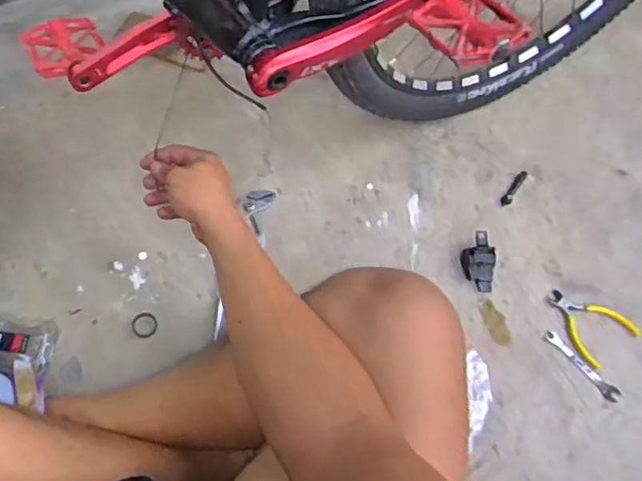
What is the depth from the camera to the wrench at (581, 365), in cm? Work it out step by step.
Edges: (544, 333), (618, 399)
Actual size parallel to the image plane ≈ 13.5 cm
Apparent size = √((618 − 544)² + (399 − 333)²) = 99 px
Focal length ≈ 600 px
Depth = focal length × actual size / apparent size = 600 × 13.5 / 99 = 81.8 cm
